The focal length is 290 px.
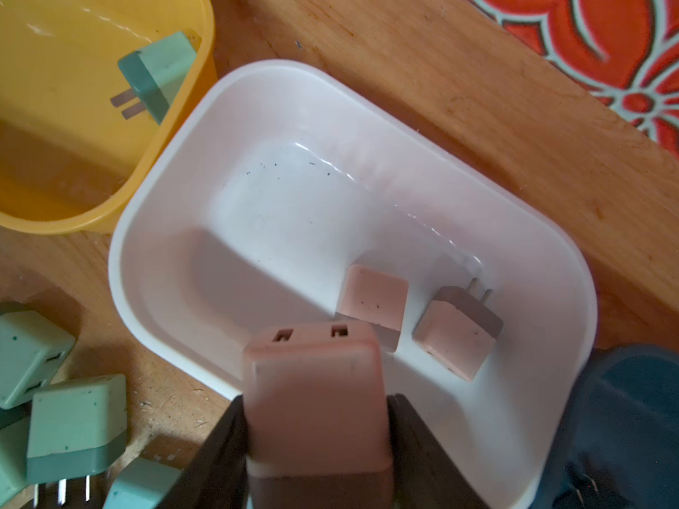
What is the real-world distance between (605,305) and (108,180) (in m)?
0.396

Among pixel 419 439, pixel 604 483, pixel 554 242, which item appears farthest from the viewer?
pixel 604 483

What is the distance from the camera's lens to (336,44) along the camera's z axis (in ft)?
0.787

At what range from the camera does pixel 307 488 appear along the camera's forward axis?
7.7cm

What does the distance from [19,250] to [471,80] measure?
372mm

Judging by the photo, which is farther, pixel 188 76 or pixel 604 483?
pixel 604 483

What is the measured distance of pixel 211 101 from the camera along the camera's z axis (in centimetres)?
14.9

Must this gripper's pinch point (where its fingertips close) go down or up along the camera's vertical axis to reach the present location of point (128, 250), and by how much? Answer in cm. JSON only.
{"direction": "up", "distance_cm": 5.0}

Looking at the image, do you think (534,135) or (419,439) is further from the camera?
(534,135)

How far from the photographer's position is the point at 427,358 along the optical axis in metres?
0.216

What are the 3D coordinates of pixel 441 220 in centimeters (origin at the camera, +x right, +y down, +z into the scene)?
(7.5, -2.4, 21.6)

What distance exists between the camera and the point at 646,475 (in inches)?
9.13

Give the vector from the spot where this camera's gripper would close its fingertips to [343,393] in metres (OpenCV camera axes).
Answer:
(0.007, -0.014, -0.018)

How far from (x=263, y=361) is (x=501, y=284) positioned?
0.200 metres

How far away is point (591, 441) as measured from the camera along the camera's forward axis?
0.747 ft

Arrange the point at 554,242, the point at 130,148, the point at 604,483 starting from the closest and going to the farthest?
the point at 554,242 < the point at 130,148 < the point at 604,483

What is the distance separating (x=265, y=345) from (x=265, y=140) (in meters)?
0.169

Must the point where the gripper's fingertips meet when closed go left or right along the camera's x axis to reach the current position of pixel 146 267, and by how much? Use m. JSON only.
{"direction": "left", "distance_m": 0.097}

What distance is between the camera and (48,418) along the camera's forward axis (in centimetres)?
14.9

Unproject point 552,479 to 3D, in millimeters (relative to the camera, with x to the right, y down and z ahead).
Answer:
(104, 103, 151)

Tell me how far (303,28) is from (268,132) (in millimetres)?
102

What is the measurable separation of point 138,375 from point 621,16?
44.8 cm

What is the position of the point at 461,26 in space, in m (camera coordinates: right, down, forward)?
(0.111, -0.196, 0.266)

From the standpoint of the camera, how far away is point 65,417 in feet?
0.495

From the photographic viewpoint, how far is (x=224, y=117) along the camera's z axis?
6.46 inches

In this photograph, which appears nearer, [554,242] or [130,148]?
[554,242]

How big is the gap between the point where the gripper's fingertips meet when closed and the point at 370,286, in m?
0.100
